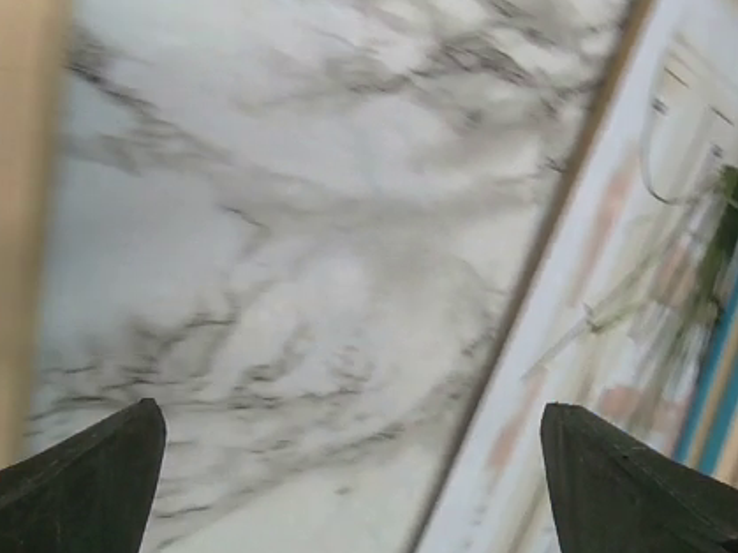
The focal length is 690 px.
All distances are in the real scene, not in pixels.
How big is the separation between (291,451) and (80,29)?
0.144 meters

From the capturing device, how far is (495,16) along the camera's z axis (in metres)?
0.235

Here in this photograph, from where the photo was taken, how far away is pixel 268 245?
21.7cm

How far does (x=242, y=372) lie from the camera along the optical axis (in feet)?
0.732

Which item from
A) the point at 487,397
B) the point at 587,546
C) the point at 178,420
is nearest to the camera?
the point at 587,546

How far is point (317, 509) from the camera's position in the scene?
251 mm

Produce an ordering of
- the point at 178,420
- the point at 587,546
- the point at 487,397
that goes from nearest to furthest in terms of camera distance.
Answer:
the point at 587,546 → the point at 178,420 → the point at 487,397

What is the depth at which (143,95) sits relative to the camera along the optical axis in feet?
0.622

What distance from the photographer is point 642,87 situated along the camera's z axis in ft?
0.877

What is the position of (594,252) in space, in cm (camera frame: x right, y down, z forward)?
(9.1, -0.9, 27.8)

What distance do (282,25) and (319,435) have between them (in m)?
0.134

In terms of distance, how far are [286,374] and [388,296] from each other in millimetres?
44

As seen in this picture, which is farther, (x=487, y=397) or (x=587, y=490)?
(x=487, y=397)

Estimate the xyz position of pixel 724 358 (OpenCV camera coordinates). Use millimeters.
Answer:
(181, 42, 343)

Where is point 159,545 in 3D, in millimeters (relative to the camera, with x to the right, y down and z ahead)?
(-70, 89, 224)

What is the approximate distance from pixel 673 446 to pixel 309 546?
20.1cm

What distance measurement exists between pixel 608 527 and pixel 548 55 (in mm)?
187

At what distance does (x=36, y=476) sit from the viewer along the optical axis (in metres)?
0.100

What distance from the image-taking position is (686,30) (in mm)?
271

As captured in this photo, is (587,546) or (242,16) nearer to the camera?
(587,546)

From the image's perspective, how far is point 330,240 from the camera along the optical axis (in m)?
0.226

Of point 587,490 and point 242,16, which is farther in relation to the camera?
point 242,16

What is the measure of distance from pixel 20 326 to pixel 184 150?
2.59 inches
